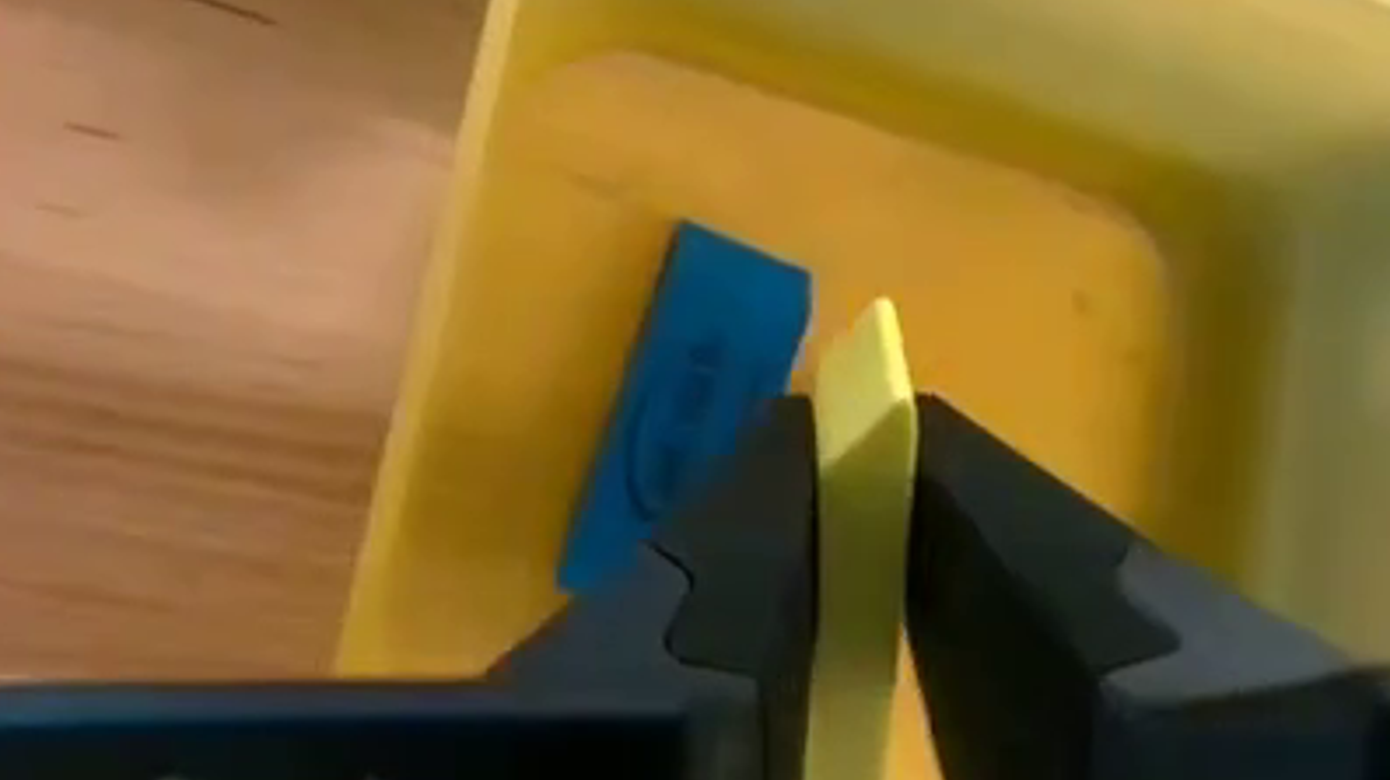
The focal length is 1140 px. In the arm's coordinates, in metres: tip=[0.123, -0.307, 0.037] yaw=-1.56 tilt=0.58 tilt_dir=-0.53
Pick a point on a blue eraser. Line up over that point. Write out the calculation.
Blue eraser: at (680, 403)
Going straight down, the gripper lands at: (717, 431)
Error right in the image ≈ -0.007 m
Error up in the image ≈ 0.004 m
Image right, in the arm's axes = (cos(yaw), sin(yaw)) = (cos(-1.56), sin(-1.56)) = (0.011, -1.000)
Image up, in the arm's axes = (-sin(yaw), cos(yaw)) = (1.000, 0.011)
Move = error right · image right + error up · image up = -0.007 · (0.011, -1.000) + 0.004 · (1.000, 0.011) = (0.004, 0.007) m
Target = tip + move = (0.123, -0.307) + (0.004, 0.007) = (0.127, -0.300) m
Length of the move = √(0.004² + 0.007²) = 0.008 m
Lined up before moving (within 0.02 m)? 0.008 < 0.02, so yes
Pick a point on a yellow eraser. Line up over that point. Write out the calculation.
Yellow eraser: at (863, 533)
Going straight down, the gripper lands at: (717, 431)
Error right in the image ≈ -0.006 m (measured in the arm's xy plane; from this camera angle, the point appears right of the landing spot)
Error up in the image ≈ -0.007 m
Image right, in the arm's axes = (cos(yaw), sin(yaw)) = (cos(-1.56), sin(-1.56)) = (0.011, -1.000)
Image up, in the arm's axes = (-sin(yaw), cos(yaw)) = (1.000, 0.011)
Move = error right · image right + error up · image up = -0.006 · (0.011, -1.000) + (-0.007) · (1.000, 0.011) = (-0.007, 0.006) m
Target = tip + move = (0.123, -0.307) + (-0.007, 0.006) = (0.116, -0.301) m
Length of the move = √((-0.007)² + 0.006²) = 0.009 m
Lined up before moving (within 0.02 m)? 0.009 < 0.02, so yes
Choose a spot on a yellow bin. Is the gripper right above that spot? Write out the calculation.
Yellow bin: at (1370, 281)
Going straight down, the gripper lands at: (717, 431)
Error right in the image ≈ 0.085 m
Error up in the image ≈ 0.020 m
Image right, in the arm's axes = (cos(yaw), sin(yaw)) = (cos(-1.56), sin(-1.56)) = (0.011, -1.000)
Image up, in the arm's axes = (-sin(yaw), cos(yaw)) = (1.000, 0.011)
Move = error right · image right + error up · image up = 0.085 · (0.011, -1.000) + 0.020 · (1.000, 0.011) = (0.021, -0.085) m
Target = tip + move = (0.123, -0.307) + (0.021, -0.085) = (0.144, -0.392) m
Length of the move = √(0.021² + (-0.085)²) = 0.088 m
Lined up (within 0.02 m)? 0.088 ≥ 0.02, so no
